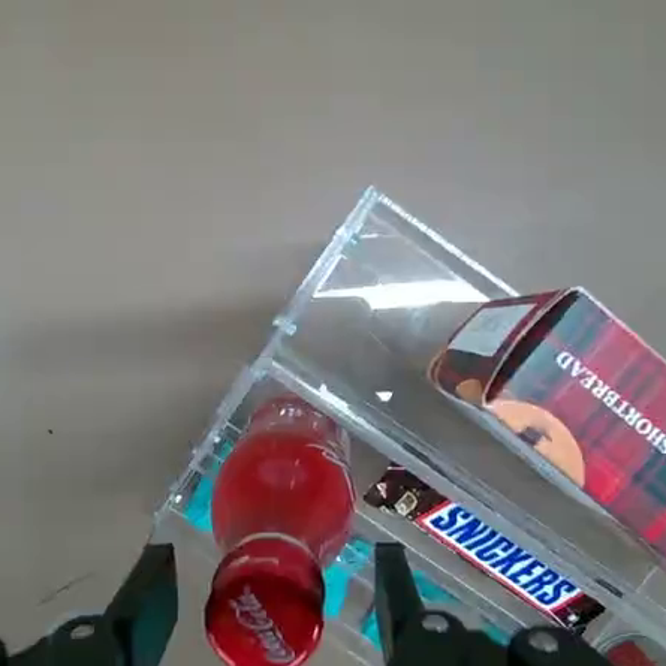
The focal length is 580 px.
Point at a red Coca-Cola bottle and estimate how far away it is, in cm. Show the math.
Position in the image: (283, 499)
Opposite edges: (213, 523), (339, 548)
Size in the image = √((339 - 213)² + (548 - 523)²) = 128 px
Physical size ≈ 4.0 cm
Distance from the camera = focal length × physical size / size in the image = 580 × 4.0 / 128 = 18.1 cm
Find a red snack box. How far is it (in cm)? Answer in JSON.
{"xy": [545, 361], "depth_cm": 15.1}
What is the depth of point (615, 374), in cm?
15.1
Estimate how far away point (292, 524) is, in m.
0.162
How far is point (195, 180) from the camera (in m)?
0.376
